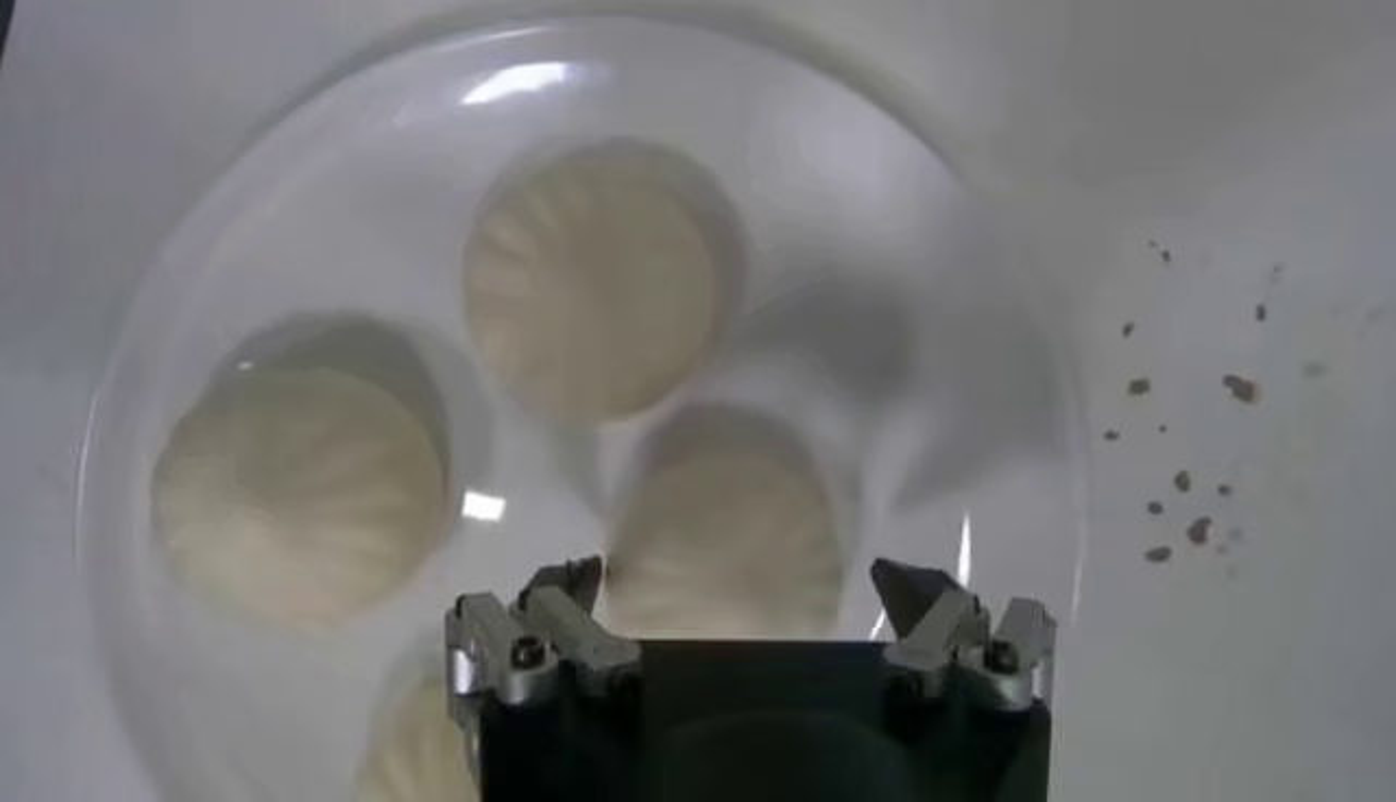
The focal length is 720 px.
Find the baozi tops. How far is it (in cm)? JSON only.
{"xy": [596, 280], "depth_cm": 23.7}
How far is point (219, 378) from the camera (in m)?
0.227
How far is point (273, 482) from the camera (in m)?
0.221
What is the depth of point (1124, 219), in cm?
26.5
